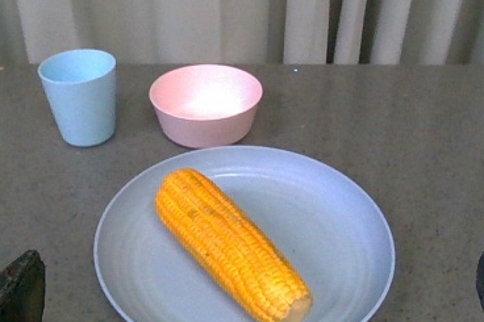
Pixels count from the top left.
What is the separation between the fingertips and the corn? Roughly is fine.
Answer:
The corn lies roughly 28 centimetres from the fingertips.
